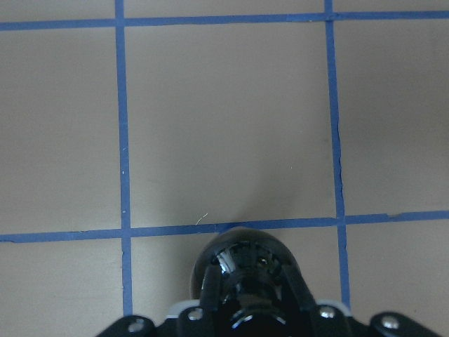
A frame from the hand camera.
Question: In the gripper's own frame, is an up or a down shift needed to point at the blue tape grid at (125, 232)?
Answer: down

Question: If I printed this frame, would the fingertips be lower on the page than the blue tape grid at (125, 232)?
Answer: yes

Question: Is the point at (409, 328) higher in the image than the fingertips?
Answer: no

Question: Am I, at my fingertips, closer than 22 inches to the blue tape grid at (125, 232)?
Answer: yes

